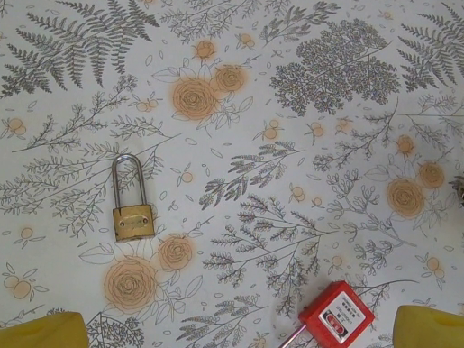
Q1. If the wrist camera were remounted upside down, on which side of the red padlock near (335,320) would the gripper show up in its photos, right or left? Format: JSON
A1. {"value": "right"}

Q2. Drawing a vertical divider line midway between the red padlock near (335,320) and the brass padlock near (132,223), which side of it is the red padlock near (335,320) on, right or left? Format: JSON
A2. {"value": "right"}

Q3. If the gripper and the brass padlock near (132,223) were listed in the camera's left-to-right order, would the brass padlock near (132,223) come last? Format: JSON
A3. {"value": "no"}

